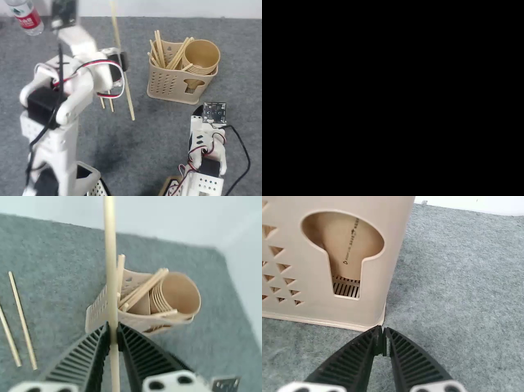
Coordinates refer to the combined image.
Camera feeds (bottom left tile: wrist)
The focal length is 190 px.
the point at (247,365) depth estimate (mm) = 499
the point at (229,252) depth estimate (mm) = 743
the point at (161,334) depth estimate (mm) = 454
